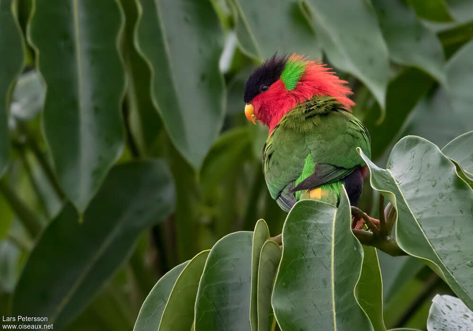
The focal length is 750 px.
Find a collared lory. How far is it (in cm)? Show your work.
Location: (306, 131)
Edge pixels: (275, 56), (335, 204)
Size in pixels = sqrt((335 - 275)^2 + (204 - 56)^2) = 160 px
True size ≈ 12.0 cm
Distance from the camera = focal length * true size / size in pixels = 750 * 12.0 / 160 = 56.2 cm
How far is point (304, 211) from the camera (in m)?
0.45
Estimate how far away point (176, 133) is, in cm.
64.4
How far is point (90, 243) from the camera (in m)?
0.80
